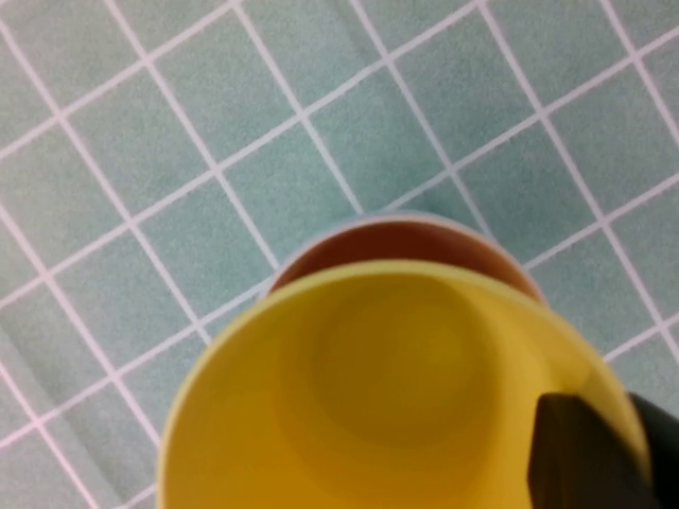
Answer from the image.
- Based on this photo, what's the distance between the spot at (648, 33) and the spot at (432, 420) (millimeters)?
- roughly 172 mm
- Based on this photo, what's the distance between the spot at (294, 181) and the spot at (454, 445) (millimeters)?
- roughly 125 mm
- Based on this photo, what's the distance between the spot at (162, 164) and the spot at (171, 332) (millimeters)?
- roughly 69 mm
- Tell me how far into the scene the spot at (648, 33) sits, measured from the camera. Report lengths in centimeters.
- roughly 24.5 cm
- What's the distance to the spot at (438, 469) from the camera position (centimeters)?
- roughly 17.1 cm
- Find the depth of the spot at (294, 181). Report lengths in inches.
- roughly 10.1 in
